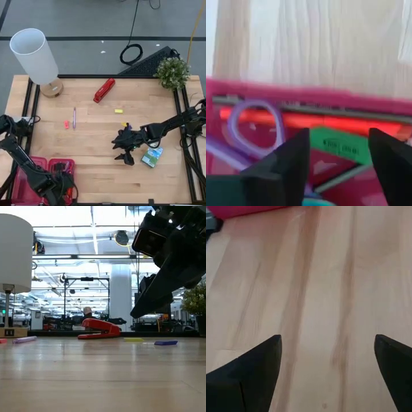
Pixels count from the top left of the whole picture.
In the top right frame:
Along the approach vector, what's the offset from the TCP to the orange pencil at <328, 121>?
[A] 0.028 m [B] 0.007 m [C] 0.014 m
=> A
